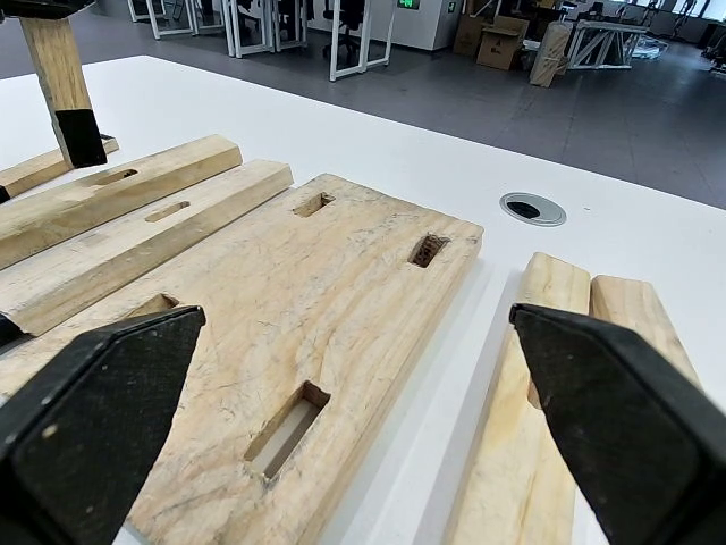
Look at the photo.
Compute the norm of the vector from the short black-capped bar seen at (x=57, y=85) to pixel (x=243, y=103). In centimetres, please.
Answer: 27.6
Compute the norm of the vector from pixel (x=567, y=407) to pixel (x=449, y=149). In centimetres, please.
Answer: 39.4
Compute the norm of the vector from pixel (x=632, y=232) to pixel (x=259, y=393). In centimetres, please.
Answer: 34.2
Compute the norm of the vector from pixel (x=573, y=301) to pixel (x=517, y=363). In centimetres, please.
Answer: 6.7
